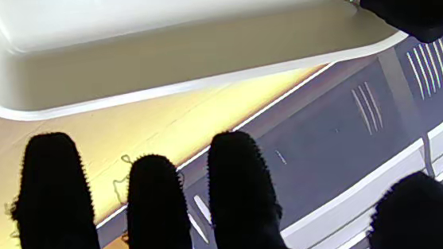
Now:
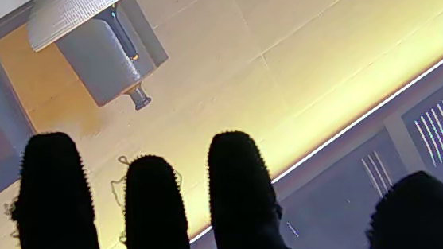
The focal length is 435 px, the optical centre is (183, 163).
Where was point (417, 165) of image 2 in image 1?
[406, 99]
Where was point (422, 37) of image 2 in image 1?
out of view
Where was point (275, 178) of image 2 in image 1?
[265, 106]
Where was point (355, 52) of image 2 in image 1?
out of view
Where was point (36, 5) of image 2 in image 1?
out of view
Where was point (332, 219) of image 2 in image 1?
[319, 148]
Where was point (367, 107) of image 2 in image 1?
hidden
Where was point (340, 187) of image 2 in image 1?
[328, 117]
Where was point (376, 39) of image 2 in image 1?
out of view
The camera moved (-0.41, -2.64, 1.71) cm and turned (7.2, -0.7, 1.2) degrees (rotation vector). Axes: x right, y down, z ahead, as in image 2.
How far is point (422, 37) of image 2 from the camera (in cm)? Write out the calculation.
Match in image 1: out of view, so can't triangulate
Depth by eye ≈ 63.4 cm
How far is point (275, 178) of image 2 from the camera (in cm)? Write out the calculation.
Match in image 1: (265, 106)
Lens distortion: small
Without the rotation = (265, 106) rotated by (-7.2, 0.7, -1.2) degrees = (269, 159)
Parallax in y = 159 − 178 = -19 px
Pixels from centre = 159 − 163 = -4 px
Depth = (focal length × move down − pixels from centre × move ahead) / parallax = (435 × (-2.64) − (-4) × 1.71) / (-19) = (-1148.4 − (-6.84)) / (-19) = -1141.56 / (-19) = 60.1 cm
